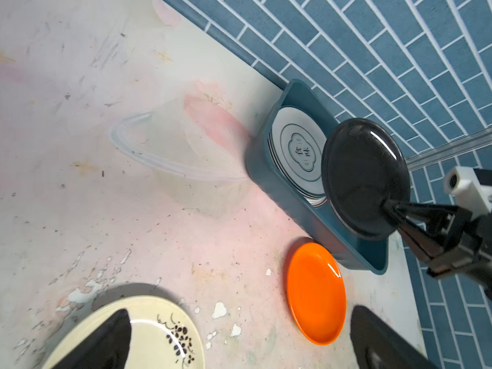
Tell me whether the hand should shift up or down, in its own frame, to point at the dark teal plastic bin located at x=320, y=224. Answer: Move the gripper down.
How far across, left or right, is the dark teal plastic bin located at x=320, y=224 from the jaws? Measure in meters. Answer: Something like 0.140 meters to the right.
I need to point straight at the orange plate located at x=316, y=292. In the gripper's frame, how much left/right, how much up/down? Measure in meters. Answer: It's 0.141 meters to the right and 0.250 meters down.
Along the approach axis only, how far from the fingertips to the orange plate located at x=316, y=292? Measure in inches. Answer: Roughly 8.6 inches ahead of the tips.
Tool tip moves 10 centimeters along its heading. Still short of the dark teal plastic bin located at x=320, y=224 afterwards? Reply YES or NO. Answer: YES.
